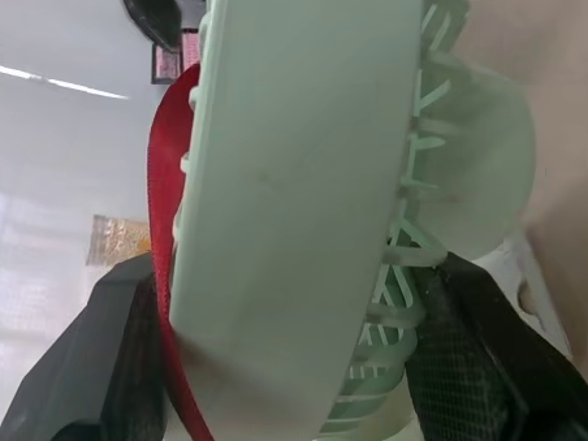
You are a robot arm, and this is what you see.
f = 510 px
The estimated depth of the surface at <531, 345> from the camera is 2.6 inches.
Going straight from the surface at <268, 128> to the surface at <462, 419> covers 1.8 inches.
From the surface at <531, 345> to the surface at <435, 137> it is 1.1 inches.
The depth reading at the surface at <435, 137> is 2.7 inches.
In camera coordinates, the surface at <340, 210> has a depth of 2.5 inches.
